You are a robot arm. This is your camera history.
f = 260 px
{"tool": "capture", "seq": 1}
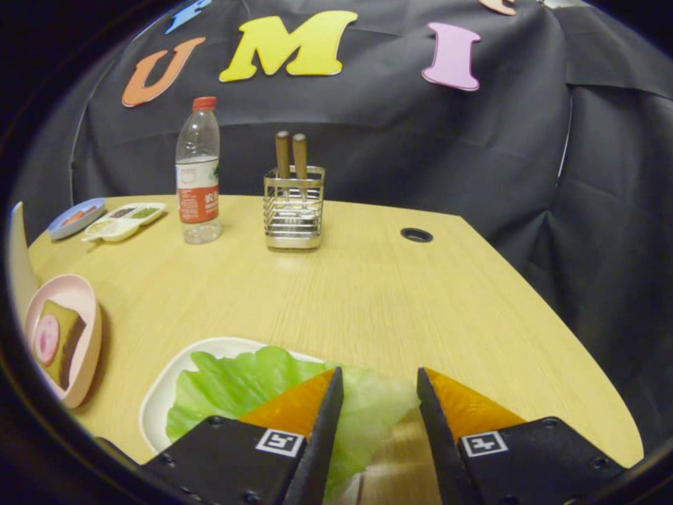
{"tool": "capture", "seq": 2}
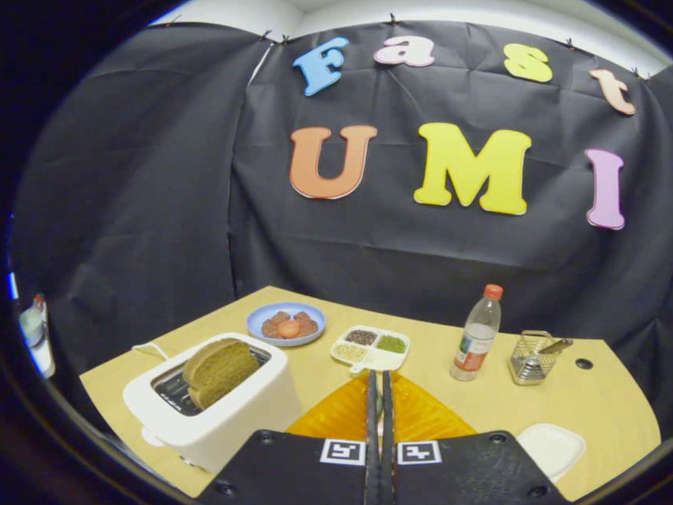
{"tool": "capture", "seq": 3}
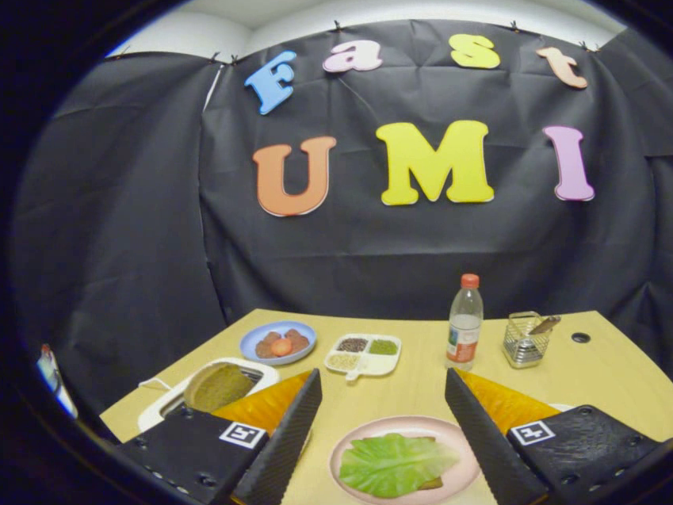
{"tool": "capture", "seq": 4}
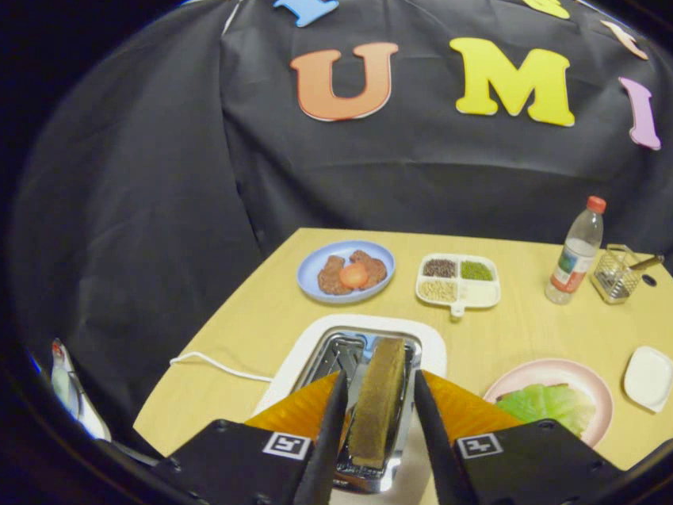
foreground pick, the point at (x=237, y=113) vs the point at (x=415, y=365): the point at (x=415, y=365)
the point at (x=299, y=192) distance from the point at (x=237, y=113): 41.5 centimeters
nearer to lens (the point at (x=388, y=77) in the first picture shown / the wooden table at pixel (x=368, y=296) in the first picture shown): the wooden table at pixel (x=368, y=296) in the first picture shown
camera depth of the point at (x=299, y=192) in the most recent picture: 82.3 centimeters
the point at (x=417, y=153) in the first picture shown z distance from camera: 62.1 centimeters
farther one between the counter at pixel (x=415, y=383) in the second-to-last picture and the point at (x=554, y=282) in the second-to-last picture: the point at (x=554, y=282) in the second-to-last picture
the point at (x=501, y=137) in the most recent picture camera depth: 52.4 centimeters
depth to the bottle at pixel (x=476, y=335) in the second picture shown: 37.8 centimeters
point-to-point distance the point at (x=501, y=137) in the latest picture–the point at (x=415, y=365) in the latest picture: 70.6 centimeters
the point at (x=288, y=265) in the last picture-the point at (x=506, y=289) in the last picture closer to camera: the point at (x=506, y=289) in the last picture
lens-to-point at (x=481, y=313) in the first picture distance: 23.4 centimeters
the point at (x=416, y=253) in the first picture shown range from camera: 36.5 centimeters
